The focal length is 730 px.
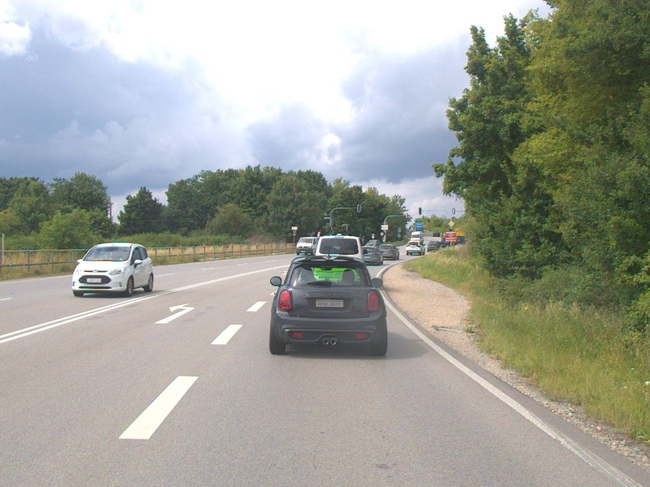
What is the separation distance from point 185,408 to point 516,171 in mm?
20490

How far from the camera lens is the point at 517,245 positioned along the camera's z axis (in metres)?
24.0

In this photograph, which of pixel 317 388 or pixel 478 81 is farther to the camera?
pixel 478 81

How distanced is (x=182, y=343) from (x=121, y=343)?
3.16 ft

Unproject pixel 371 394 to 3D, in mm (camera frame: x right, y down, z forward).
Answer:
(496, 1547, 7889)

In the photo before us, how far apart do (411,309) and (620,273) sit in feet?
26.0

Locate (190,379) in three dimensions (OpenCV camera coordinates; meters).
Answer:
(-1.58, 1.52, 8.57)

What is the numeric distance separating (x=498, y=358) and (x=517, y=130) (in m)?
15.3

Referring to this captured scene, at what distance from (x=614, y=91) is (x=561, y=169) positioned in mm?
2262

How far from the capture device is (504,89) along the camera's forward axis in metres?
24.3

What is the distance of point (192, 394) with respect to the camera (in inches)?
305

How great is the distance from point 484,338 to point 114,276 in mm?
12940

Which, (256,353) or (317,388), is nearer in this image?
(317,388)

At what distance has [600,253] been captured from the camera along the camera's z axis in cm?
1313

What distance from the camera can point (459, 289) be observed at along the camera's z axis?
104 ft

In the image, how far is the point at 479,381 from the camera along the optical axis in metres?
8.66

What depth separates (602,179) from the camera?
12.8m

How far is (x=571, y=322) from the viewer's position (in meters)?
14.0

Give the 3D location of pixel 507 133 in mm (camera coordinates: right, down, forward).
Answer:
(5965, -3456, 24302)

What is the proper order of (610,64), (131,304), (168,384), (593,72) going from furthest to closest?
(131,304), (593,72), (610,64), (168,384)

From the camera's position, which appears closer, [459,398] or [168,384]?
[459,398]

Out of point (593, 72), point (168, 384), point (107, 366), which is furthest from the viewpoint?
point (593, 72)

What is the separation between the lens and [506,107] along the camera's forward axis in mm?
24047
